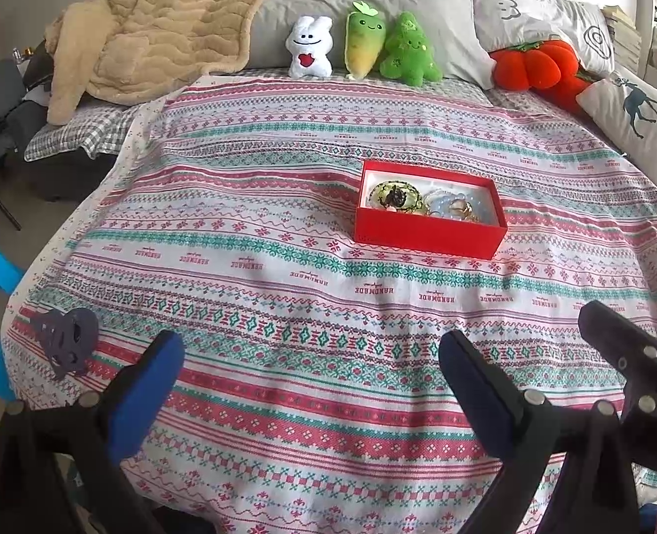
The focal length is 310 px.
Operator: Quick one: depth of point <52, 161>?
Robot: 28.6 in
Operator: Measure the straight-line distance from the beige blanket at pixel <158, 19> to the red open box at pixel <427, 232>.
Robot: 40.1 in
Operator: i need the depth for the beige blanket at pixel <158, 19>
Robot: 24.0 in
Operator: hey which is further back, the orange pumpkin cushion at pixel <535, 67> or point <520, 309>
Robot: the orange pumpkin cushion at pixel <535, 67>
